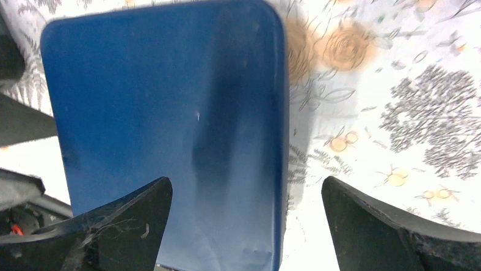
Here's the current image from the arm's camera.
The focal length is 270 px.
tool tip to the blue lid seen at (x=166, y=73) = 8 cm
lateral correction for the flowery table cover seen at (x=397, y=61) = right
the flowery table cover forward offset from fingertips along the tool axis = 7 cm
